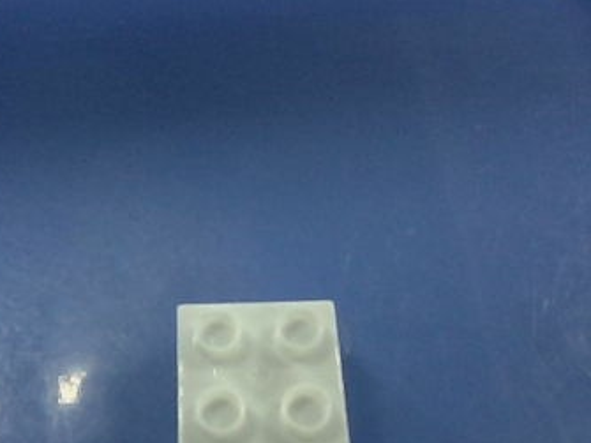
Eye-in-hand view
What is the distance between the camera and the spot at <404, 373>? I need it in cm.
18.1 cm.
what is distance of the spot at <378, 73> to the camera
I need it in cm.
22.6 cm.
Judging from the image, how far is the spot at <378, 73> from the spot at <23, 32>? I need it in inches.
3.9 in.
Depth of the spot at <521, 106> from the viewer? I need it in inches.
8.8 in.
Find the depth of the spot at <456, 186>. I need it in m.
0.209 m.
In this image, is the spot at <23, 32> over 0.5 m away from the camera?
Nope.
